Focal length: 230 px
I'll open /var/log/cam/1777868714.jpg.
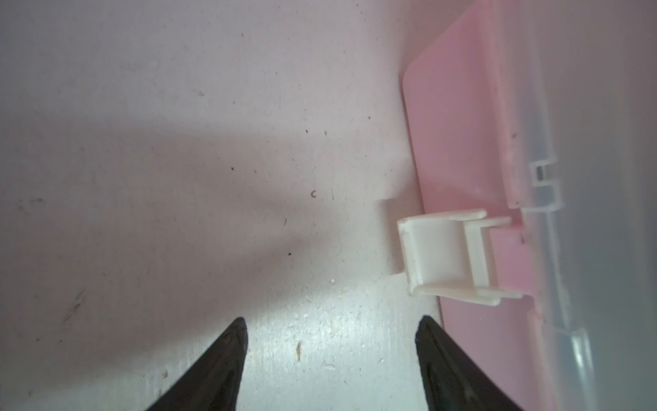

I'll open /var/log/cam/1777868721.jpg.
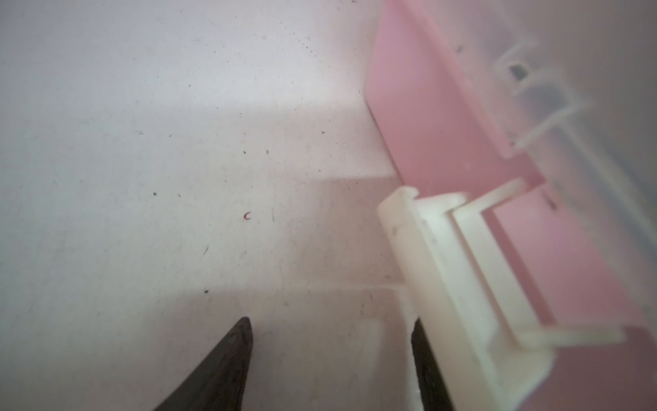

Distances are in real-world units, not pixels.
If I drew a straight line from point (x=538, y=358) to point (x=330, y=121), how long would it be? I get 5 inches.
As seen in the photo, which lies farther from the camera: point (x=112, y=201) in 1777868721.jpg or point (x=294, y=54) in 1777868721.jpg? My answer is point (x=294, y=54) in 1777868721.jpg.
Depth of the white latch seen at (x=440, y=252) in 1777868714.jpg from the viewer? Roughly 6 inches.
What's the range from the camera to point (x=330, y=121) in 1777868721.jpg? Roughly 6 inches from the viewpoint.
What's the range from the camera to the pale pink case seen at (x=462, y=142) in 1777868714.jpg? Looks like 5 inches.
